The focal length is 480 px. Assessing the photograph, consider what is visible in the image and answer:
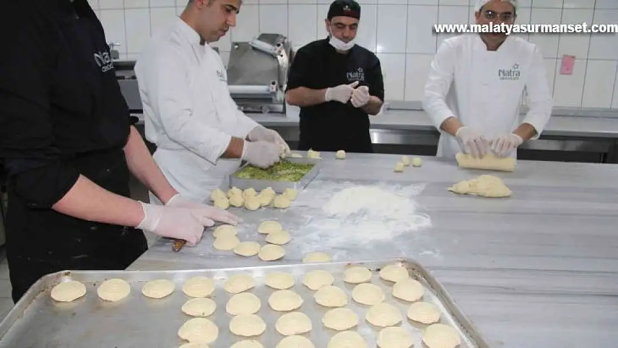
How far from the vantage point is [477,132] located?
7.53 feet

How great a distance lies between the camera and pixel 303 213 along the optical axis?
163 cm

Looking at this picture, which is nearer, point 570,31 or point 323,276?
point 323,276

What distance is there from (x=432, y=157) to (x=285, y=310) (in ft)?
5.23

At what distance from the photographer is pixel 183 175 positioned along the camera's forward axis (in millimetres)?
2188

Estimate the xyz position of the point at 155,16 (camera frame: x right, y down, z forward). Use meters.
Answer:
(-1.29, -1.31, 4.03)

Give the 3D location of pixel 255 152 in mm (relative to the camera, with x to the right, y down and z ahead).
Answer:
(-225, -91, 2012)

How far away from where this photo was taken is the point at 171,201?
163 centimetres

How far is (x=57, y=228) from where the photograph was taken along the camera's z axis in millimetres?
1407

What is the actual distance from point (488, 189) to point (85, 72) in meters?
1.43

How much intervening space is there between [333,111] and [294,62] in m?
0.41

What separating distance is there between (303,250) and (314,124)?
1.72 metres

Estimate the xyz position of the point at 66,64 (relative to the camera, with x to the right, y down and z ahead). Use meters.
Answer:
(-0.65, -0.29, 1.28)

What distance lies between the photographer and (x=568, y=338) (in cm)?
94

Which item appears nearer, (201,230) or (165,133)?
(201,230)

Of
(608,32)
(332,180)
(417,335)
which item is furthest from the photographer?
(608,32)

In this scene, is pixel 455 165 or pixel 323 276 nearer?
pixel 323 276

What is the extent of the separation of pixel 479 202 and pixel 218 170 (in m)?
1.16

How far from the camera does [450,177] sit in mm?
2074

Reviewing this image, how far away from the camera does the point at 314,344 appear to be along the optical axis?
0.94m

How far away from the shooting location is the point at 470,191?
6.06 feet

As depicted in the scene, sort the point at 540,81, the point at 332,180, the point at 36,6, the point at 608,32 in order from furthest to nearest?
the point at 608,32
the point at 540,81
the point at 332,180
the point at 36,6

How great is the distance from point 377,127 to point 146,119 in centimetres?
170
